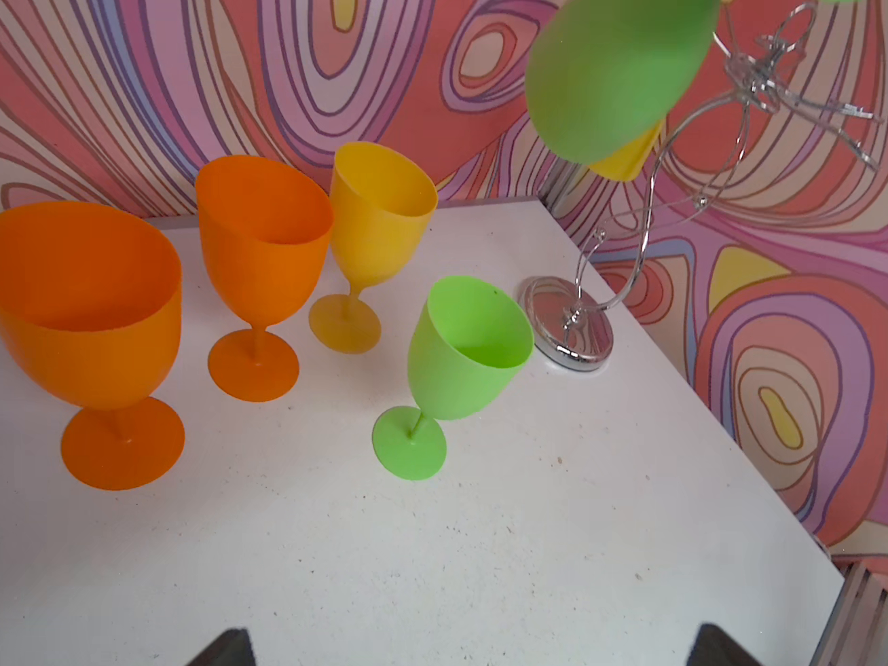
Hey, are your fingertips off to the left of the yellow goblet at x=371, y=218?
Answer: no
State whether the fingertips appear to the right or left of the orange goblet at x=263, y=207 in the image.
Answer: right
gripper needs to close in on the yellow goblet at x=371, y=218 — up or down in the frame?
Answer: up
